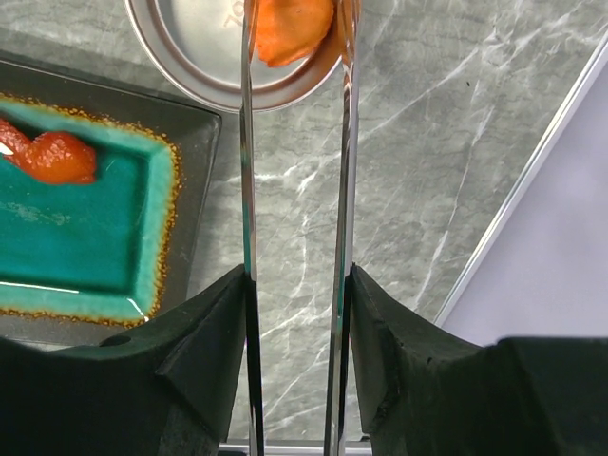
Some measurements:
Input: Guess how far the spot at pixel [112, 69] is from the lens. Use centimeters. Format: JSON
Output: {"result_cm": 22.7}
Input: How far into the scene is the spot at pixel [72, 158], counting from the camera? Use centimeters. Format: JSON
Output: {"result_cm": 22.1}
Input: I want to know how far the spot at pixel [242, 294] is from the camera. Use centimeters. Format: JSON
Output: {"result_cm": 13.1}
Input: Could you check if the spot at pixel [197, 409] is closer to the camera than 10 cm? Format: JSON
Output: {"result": true}
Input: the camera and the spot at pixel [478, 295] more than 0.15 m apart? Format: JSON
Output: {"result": true}
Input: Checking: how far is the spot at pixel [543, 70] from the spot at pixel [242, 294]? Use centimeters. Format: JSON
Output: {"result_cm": 28.3}
